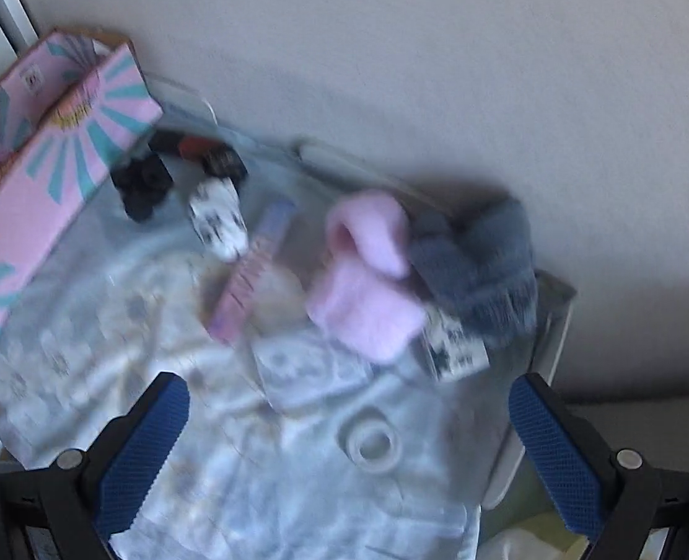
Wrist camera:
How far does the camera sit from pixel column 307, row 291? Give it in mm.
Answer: approx. 296 mm
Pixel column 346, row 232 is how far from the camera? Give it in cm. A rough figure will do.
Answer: approx. 26 cm
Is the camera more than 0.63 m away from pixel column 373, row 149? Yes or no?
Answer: no
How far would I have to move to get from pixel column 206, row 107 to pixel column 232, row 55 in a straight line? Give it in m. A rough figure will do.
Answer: approx. 0.08 m
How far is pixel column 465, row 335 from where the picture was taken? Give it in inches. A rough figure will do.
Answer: approx. 11 in
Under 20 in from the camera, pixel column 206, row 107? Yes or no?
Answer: yes
